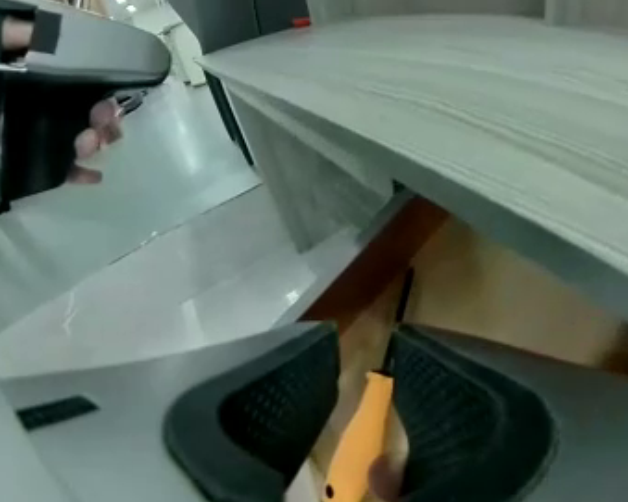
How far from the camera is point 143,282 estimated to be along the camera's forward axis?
0.932 metres

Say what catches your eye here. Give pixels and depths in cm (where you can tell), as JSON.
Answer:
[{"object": "open drawer", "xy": [517, 280], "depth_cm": 15.3}, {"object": "counter", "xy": [610, 150], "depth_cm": 4.6}, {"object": "orange-handled screwdriver", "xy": [358, 443]}]

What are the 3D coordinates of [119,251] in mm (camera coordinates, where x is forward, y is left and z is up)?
(867, 638, -21)

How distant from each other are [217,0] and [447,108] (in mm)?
832

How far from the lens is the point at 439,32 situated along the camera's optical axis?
209 mm

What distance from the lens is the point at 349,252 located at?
175 millimetres

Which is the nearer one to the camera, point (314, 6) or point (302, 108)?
point (302, 108)

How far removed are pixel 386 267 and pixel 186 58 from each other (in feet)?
11.282

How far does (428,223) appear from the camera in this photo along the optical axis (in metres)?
0.191

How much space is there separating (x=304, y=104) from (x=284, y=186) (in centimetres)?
72.6

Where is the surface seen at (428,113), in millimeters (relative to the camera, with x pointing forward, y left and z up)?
(84, -40, 48)

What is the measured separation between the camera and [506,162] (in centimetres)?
5.7

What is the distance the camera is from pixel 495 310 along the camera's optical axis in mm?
157

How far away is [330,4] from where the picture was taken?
1.848 feet

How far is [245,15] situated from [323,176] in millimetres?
537

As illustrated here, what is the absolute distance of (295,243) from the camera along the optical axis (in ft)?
3.251

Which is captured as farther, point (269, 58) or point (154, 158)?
point (154, 158)

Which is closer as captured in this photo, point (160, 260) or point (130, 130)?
point (160, 260)
